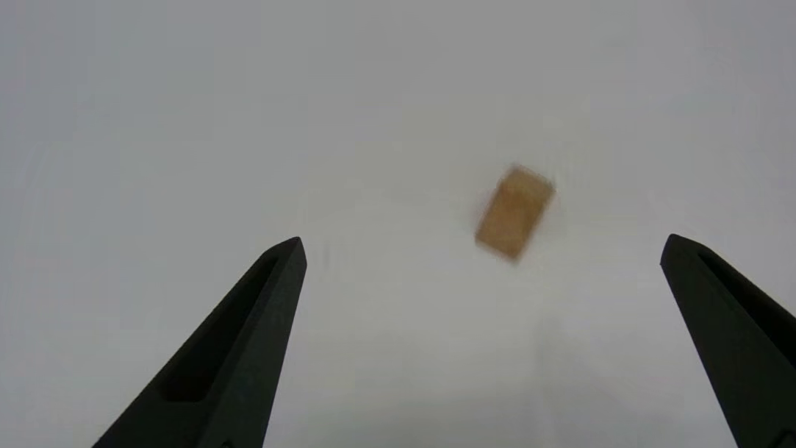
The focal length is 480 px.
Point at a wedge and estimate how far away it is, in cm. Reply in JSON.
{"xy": [514, 212], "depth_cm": 22.9}
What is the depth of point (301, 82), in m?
0.260
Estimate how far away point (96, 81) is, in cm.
25.8
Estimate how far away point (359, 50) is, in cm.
26.4
